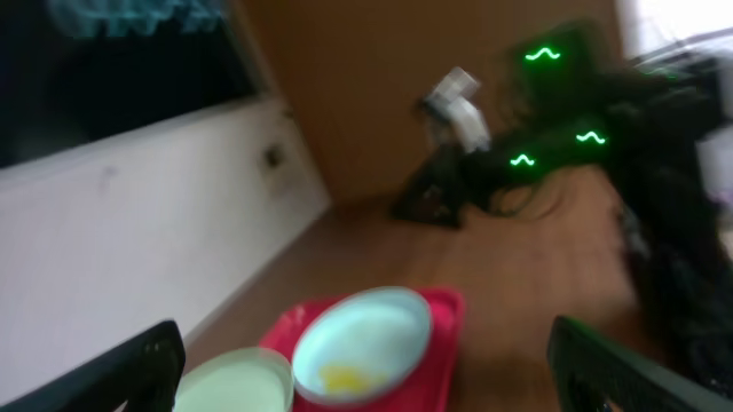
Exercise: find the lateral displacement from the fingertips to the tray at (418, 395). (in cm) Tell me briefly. Probably 5.3 centimeters right.
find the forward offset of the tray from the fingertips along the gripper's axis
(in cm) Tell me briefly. About 18.5 centimeters.
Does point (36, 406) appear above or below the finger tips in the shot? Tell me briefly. In the shot, point (36, 406) is below the finger tips.
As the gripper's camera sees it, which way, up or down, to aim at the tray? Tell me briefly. Down, in the image.
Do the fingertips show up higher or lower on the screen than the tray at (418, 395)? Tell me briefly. The fingertips are higher in the photo.
